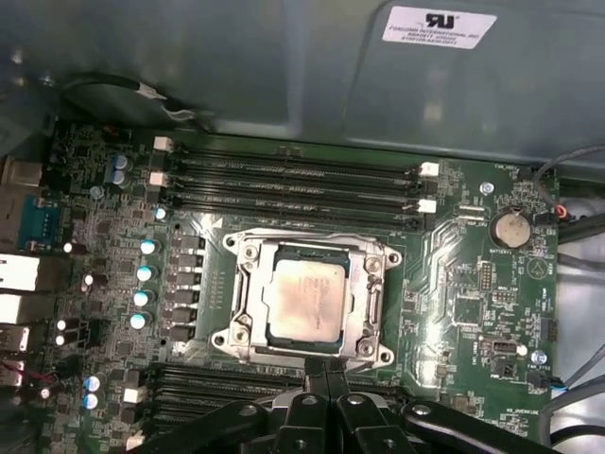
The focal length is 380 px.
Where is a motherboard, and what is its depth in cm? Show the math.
Position in the image: (230, 259)
Edge pixels: (65, 288), (555, 288)
Apparent size = 555 − 65 = 490 px
Real size ≈ 28.2 cm
Distance = focal length × real size ÷ apparent size = 380 × 28.2 ÷ 490 = 21.9 cm
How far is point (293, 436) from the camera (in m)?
0.086
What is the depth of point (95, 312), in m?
0.212
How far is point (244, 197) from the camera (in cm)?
21.7
